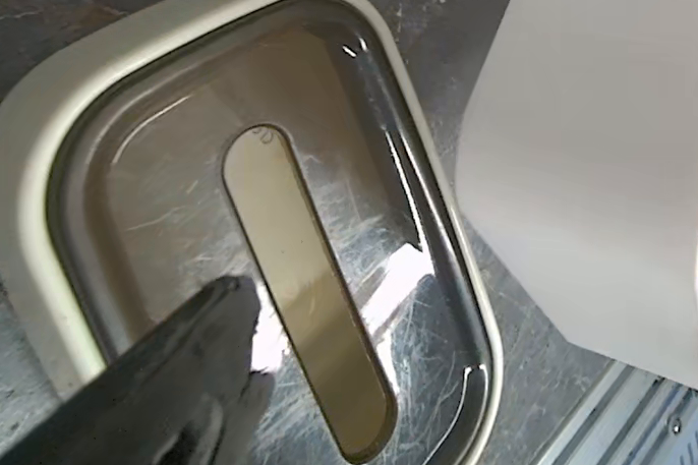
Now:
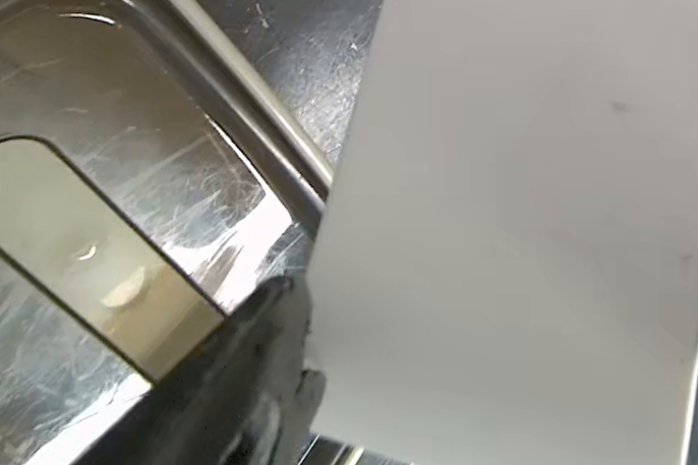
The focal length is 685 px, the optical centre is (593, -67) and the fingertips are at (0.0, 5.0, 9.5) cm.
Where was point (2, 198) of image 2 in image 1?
[249, 172]
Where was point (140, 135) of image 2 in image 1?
[342, 149]
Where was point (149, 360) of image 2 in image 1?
[306, 352]
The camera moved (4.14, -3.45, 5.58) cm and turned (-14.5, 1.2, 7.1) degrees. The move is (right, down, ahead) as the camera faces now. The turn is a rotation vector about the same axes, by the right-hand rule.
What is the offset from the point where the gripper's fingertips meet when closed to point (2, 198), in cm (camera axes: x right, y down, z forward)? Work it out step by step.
Same point in image 1: (249, 172)
Lens distortion: small
Corrected for the turn = (249, 172) rotated by (14.5, -1.2, -7.1) degrees = (272, 30)
Shift in x = 272 - 2 = 270 px
Pixels from centre = 272 - 593 = -321 px
Depth = (focal length * move right - pixels from centre * move ahead) / shift = (685 * 4.14 - (-321) * 5.58) / 270 = (2835.9 - (-1791.18)) / 270 = 4627.08 / 270 = 17.1 cm
Right of the camera ~ -14.8 cm
Down from the camera ~ 6.2 cm
From the fingertips = (right, down, depth) - fingertips = (-14.8, 6.2, 17.1) - (0.0, 5.0, 9.5) = (-14.8, 1.2, 7.6) cm
Between the fingers? no
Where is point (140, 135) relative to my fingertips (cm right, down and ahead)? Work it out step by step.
Same point in image 1: (342, 149)
Lens distortion: small
Corrected for the turn = (342, 149) rotated by (14.5, -1.2, -7.1) degrees = (356, -1)
Shift in x = 356 - 140 = 216 px
Pixels from centre = 356 - 593 = -237 px
Depth = (focal length * move right - pixels from centre * move ahead) / shift = (685 * 4.14 - (-237) * 5.58) / 216 = (2835.9 - (-1322.46)) / 216 = 4158.36 / 216 = 19.3 cm
Right of the camera ~ -12.8 cm
Down from the camera ~ 5.4 cm
From the fingertips = (right, down, depth) - fingertips = (-12.8, 5.4, 19.3) - (0.0, 5.0, 9.5) = (-12.8, 0.4, 9.8) cm
Between the fingers? no
